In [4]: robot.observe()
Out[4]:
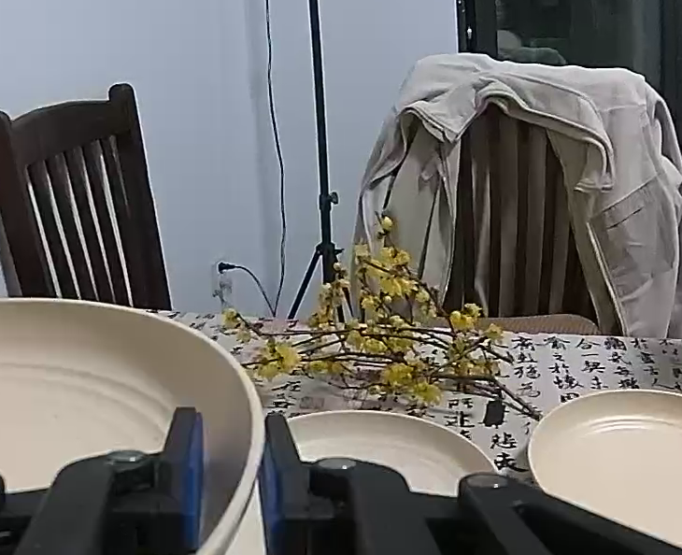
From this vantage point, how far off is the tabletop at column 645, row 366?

Maybe 0.65m.

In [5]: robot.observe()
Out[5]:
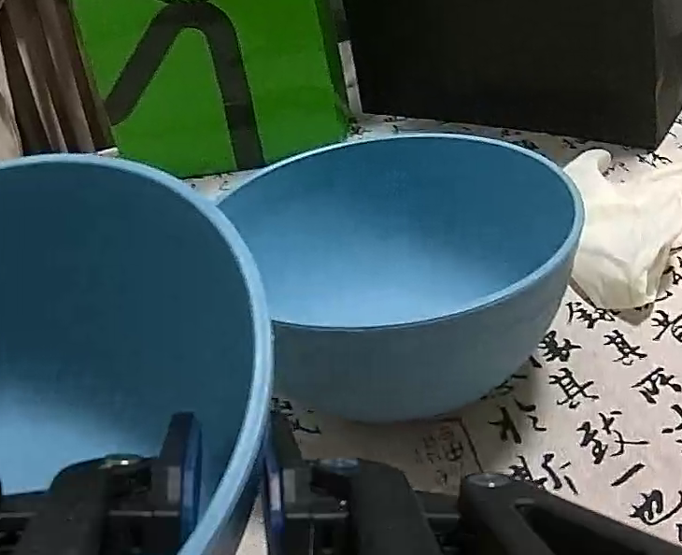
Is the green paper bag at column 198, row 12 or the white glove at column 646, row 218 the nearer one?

The white glove is closer.

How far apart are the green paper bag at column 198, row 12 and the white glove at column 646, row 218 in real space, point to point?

0.33m or so.

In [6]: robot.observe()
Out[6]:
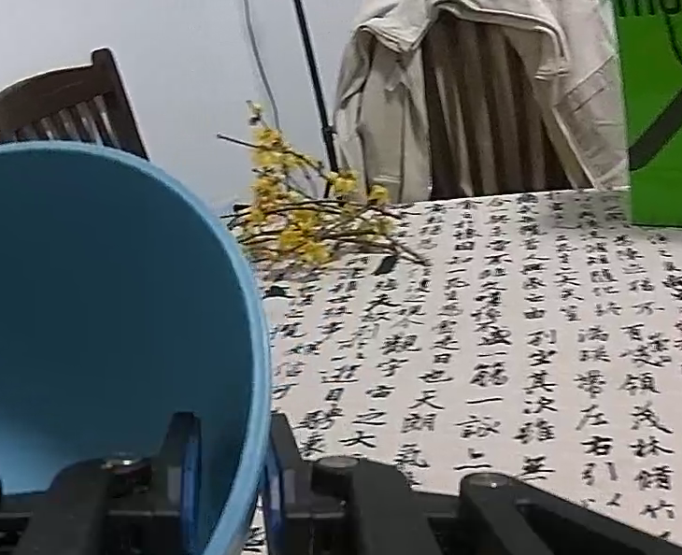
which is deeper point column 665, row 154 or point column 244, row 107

That's point column 244, row 107.

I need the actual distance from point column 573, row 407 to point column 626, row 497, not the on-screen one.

It comes to 0.08m.

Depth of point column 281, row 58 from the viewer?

It's roughly 1.89m from the lens.

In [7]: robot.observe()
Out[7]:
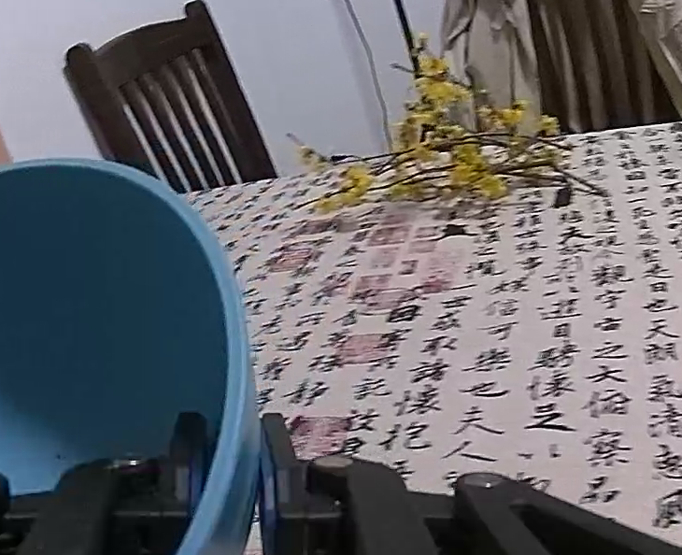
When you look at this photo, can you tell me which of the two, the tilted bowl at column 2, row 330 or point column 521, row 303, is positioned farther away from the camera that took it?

That's point column 521, row 303.

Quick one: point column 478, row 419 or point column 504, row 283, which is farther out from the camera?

The more distant is point column 504, row 283.

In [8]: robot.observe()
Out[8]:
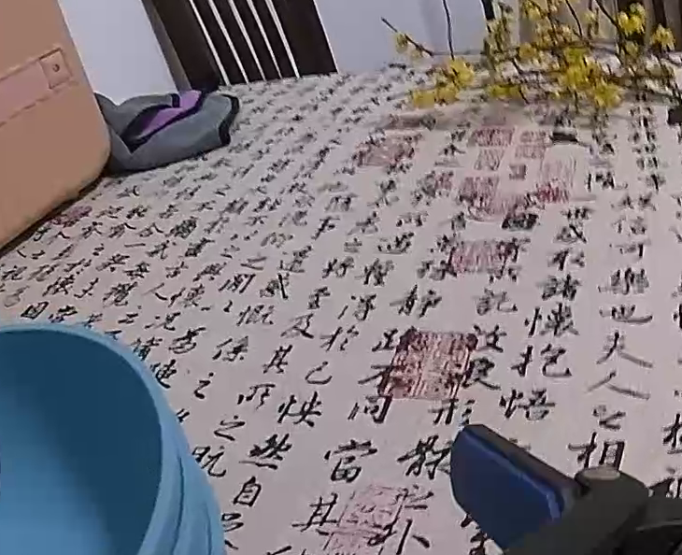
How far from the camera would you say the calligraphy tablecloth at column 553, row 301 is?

0.36m from the camera.

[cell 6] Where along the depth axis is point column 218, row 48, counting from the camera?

It's roughly 1.86m from the lens.

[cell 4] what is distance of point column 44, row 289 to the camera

That's 0.97m.

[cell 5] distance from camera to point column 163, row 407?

Point column 163, row 407 sits about 0.17m away.

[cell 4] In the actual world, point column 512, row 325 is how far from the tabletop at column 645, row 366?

Somewhere around 0.65m.

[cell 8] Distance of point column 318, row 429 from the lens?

That's 0.32m.

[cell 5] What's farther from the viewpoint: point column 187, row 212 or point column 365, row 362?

That would be point column 365, row 362.

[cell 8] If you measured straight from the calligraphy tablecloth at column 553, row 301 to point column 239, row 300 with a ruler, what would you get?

approx 0.19m

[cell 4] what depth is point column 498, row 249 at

1.35m.

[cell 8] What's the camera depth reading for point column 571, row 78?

It's 0.52m away.

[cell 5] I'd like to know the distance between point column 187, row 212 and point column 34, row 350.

Straight line: 0.07m.

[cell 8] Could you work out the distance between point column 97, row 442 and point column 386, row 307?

Just about 0.20m.

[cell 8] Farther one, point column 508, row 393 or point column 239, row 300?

The more distant is point column 239, row 300.

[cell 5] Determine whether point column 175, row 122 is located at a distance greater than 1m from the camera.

no

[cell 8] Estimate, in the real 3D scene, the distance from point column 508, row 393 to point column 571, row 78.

0.32m

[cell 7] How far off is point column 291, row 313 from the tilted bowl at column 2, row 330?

0.37m

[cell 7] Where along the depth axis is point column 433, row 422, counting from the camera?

It's 0.38m away.

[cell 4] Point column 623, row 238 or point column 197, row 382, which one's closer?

Point column 197, row 382 sits closer.

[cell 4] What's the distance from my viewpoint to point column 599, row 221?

The depth is 1.22m.

